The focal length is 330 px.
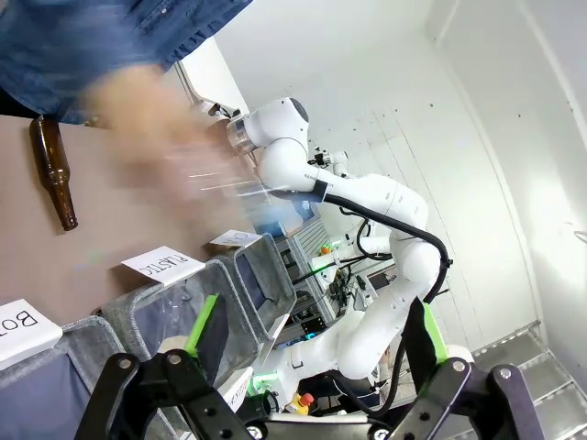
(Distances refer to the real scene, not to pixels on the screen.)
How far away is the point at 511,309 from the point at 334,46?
10.957 feet

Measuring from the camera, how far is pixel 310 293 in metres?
2.035

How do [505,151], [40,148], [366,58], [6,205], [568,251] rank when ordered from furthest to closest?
[366,58]
[505,151]
[568,251]
[40,148]
[6,205]

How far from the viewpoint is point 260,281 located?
3.198ft

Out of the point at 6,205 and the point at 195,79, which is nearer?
the point at 6,205

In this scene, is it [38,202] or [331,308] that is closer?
[38,202]

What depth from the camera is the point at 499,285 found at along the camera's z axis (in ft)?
10.169

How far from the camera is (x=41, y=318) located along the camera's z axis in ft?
0.969

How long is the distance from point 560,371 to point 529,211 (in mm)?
1700

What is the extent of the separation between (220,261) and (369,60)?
3045 mm

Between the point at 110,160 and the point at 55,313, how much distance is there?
34.8 cm

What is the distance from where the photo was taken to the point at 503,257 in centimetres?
302.5

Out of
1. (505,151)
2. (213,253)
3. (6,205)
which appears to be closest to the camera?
(6,205)

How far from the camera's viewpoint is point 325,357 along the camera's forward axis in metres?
0.921

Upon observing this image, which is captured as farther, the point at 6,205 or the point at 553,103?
the point at 553,103

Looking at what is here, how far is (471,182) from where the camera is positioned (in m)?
2.973

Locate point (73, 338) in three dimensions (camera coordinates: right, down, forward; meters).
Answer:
(-0.300, 0.156, 0.366)

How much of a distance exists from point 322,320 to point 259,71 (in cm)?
220.1

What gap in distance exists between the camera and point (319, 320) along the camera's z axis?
7.156 feet

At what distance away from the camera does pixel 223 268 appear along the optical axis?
2.147 feet

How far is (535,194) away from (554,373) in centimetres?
184.3

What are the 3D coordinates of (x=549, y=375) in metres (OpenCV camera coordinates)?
(2.584, 1.518, 2.381)

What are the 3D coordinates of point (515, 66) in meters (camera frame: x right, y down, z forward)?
(1.511, -1.082, 1.729)
